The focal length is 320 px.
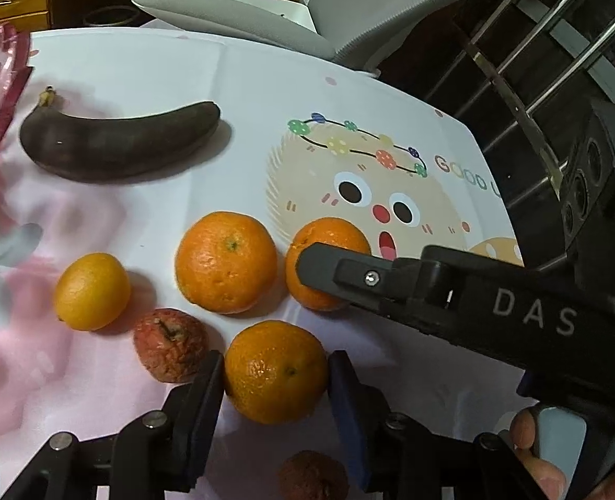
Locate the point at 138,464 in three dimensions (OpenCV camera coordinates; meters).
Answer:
(-0.037, 0.048, 0.053)

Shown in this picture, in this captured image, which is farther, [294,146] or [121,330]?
[294,146]

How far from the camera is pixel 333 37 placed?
453 millimetres

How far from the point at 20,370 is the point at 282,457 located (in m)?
0.135

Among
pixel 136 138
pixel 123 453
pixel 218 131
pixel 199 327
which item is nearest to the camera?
pixel 123 453

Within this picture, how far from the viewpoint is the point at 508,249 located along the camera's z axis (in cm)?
28.6

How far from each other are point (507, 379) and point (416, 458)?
0.698 feet

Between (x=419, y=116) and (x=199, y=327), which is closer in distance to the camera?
(x=199, y=327)

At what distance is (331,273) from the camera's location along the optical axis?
0.414ft

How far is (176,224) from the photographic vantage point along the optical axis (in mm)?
161

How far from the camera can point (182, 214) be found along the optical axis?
165 millimetres

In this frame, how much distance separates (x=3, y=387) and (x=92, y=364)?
0.052 metres

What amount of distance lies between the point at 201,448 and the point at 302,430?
8.1 centimetres

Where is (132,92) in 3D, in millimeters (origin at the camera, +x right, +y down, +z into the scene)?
(-124, -120, 191)

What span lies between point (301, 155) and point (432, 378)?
173 mm

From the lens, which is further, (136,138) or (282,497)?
(136,138)

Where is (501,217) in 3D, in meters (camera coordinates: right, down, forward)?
(0.214, -0.039, 0.307)

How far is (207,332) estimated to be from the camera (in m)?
0.144

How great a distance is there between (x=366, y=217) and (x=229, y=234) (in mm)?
113

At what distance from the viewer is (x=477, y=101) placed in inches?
20.10

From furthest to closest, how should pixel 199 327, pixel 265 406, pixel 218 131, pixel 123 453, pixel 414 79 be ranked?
pixel 414 79, pixel 218 131, pixel 199 327, pixel 265 406, pixel 123 453

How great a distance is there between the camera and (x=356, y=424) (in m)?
0.077

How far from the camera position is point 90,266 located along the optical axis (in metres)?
0.109
